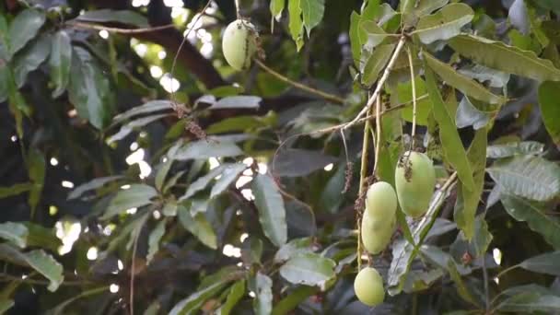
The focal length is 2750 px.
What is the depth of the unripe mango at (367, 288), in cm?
441.6
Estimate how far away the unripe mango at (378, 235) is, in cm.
426.8
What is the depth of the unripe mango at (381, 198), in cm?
425.6
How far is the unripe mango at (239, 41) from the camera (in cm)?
460.6
